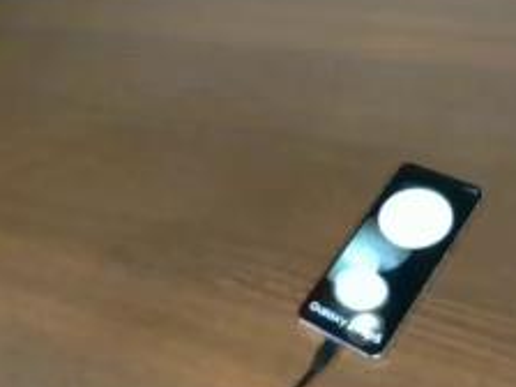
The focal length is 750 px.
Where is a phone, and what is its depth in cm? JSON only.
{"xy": [381, 270], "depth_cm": 56.3}
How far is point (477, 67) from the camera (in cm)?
66.9
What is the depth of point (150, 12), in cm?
84.9
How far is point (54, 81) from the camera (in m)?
0.818
